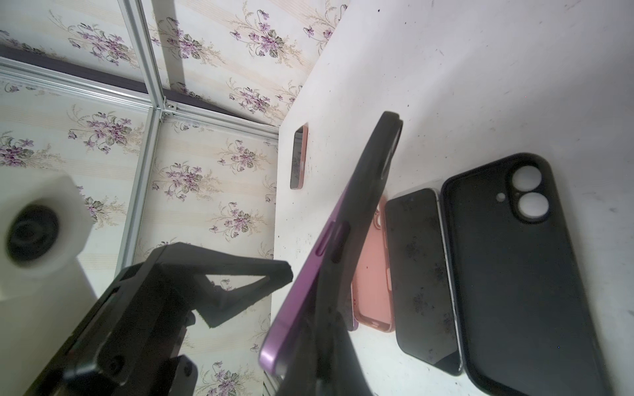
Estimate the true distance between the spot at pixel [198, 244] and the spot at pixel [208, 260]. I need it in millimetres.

640mm

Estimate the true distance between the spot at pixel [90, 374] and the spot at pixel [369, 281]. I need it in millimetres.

252mm

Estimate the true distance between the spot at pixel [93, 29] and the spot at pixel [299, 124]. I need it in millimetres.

548mm

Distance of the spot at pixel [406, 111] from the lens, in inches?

10.3in

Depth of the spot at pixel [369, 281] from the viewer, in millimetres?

285mm

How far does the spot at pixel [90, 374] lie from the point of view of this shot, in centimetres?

9.1cm

